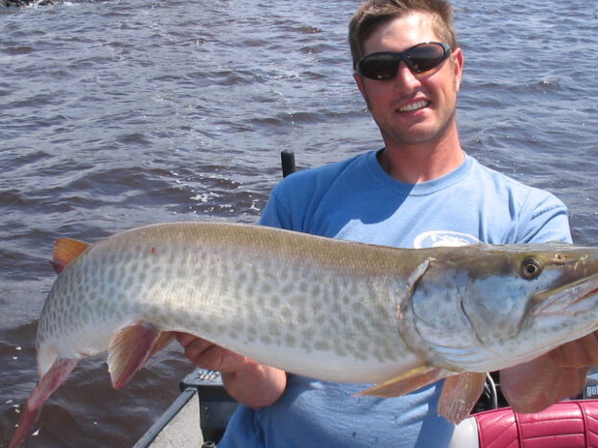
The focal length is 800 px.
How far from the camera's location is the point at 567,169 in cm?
1042

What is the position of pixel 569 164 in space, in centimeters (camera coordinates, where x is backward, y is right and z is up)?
(-1063, 364, 79)

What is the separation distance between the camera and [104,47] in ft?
62.3

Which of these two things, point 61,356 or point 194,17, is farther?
point 194,17

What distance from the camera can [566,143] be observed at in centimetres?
1163

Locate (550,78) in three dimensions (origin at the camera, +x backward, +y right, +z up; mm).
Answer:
(-15725, 4983, 2886)

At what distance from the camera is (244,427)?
253 cm

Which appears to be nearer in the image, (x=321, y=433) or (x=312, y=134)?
(x=321, y=433)

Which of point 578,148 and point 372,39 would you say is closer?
point 372,39

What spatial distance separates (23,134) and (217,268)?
10960 millimetres

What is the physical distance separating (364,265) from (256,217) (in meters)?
6.79

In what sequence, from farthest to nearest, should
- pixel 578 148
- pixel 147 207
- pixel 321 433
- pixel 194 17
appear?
pixel 194 17 → pixel 578 148 → pixel 147 207 → pixel 321 433

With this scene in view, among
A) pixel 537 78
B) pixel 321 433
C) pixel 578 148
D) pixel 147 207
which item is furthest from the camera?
pixel 537 78

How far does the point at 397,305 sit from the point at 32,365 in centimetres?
500

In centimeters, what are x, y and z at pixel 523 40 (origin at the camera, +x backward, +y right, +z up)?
(-2008, 569, 466)

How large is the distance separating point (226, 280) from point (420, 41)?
1038 millimetres

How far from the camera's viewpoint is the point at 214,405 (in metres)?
4.02

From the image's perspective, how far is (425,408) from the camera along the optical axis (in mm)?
2358

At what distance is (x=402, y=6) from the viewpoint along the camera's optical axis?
2647 mm

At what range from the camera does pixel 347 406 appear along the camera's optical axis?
2345 mm

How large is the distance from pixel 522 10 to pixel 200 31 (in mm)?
11112

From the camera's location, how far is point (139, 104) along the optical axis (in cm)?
1419

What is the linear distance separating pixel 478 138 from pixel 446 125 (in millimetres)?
9381
